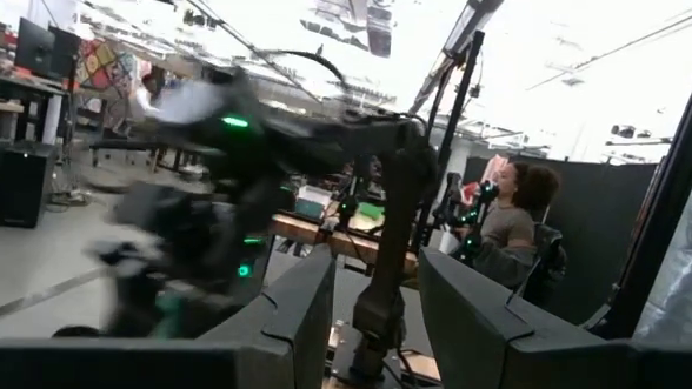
range the person seen at (514, 221) to the surface at (380, 20) (cm): 319
the surface at (656, 74) depth from viewpoint (cm): 364
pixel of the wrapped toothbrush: Wrapped toothbrush not found
